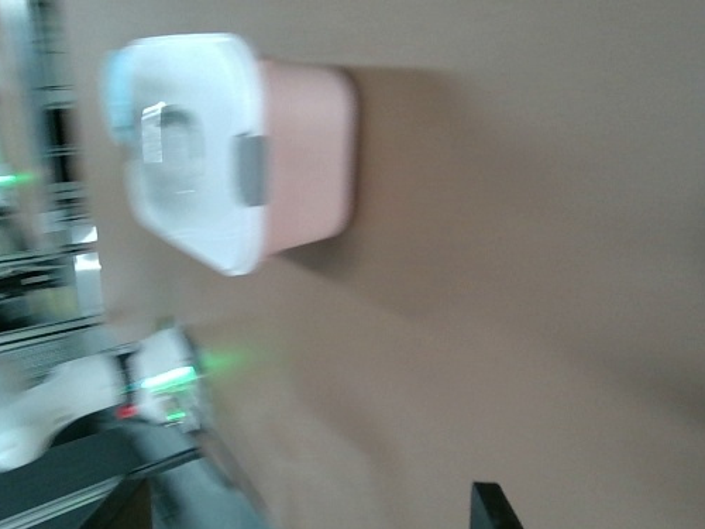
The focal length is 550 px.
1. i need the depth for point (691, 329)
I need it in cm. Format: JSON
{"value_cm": 38.0}
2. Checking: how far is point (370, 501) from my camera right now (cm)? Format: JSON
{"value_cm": 70.8}
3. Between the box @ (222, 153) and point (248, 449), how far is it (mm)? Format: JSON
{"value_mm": 617}
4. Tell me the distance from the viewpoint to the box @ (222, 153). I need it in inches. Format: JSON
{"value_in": 21.5}
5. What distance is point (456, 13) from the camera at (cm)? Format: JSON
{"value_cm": 49.3}
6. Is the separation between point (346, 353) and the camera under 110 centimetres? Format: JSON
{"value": true}
